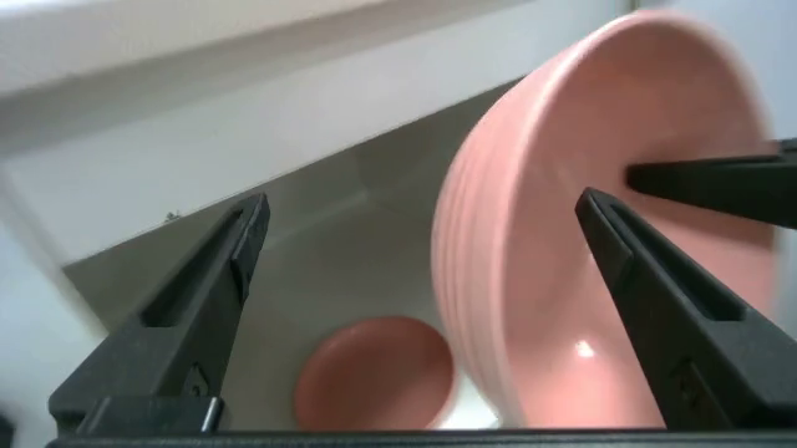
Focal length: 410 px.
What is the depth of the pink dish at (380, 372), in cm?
43.7
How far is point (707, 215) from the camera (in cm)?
20.5
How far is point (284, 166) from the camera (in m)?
0.19
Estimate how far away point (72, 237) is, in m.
0.14
